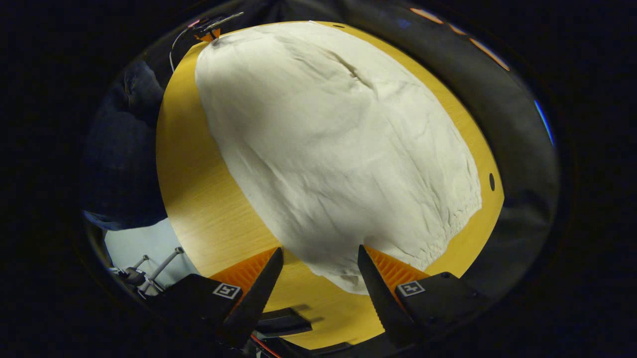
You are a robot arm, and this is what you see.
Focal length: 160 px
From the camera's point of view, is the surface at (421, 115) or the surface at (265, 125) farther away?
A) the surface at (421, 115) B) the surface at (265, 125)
A

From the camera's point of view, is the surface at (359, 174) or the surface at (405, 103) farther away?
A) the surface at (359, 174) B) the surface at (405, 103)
B

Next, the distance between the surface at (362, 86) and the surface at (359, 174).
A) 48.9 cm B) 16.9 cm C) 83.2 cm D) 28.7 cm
B

